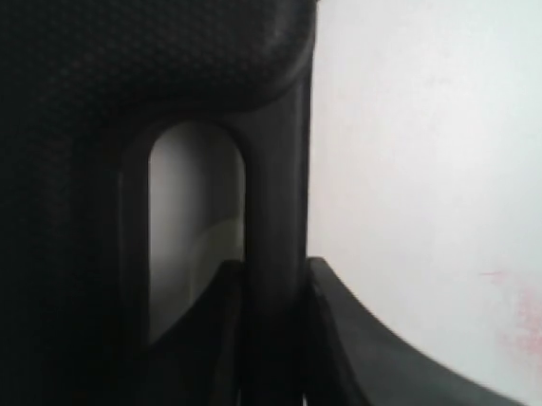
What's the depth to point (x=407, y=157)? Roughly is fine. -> 13 cm
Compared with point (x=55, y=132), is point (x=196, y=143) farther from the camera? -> Yes
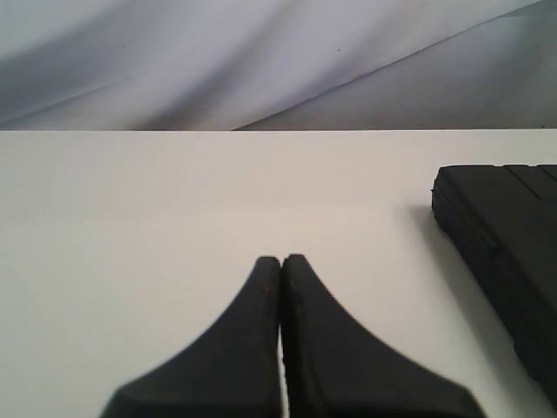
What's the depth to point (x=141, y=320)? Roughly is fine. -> 35 cm
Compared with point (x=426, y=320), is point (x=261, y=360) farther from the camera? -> No
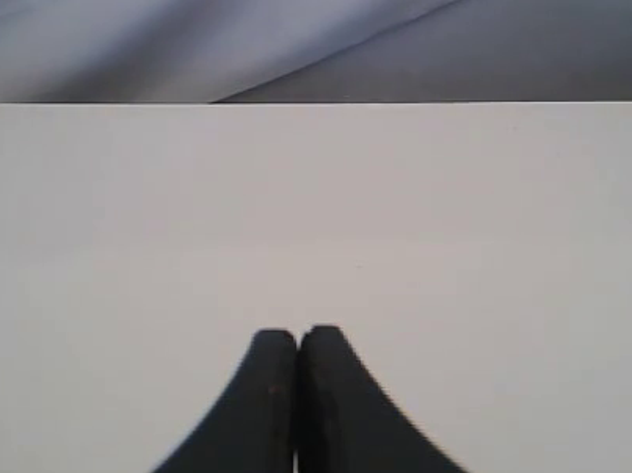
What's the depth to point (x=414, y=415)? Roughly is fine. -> 37 cm
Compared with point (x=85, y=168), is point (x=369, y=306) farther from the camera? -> No
